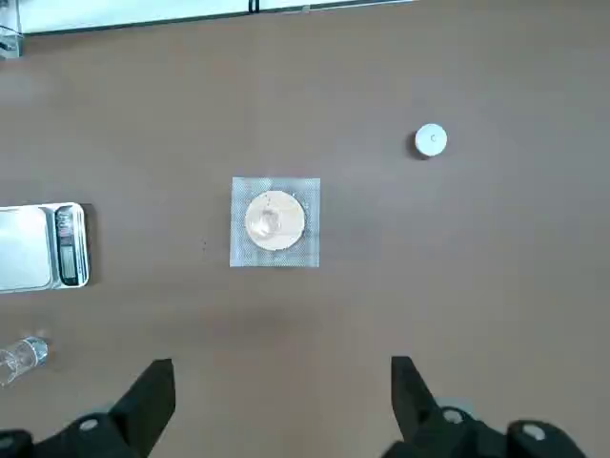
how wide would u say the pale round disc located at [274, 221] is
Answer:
Best guess: 8.2 cm.
